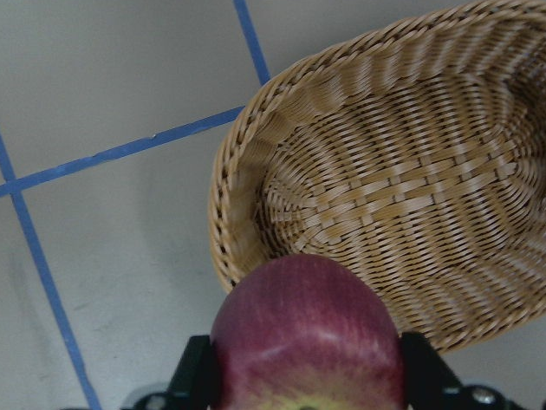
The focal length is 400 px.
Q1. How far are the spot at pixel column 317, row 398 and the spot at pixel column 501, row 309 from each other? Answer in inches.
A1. About 9.6 inches

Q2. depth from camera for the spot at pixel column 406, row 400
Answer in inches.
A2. About 5.6 inches

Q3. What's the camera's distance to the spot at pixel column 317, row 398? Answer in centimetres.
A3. About 13.0 centimetres

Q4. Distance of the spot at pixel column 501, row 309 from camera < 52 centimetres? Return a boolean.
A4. True

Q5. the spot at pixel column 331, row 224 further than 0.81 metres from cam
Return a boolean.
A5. False

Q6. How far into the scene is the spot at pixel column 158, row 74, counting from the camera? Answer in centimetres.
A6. About 34.5 centimetres

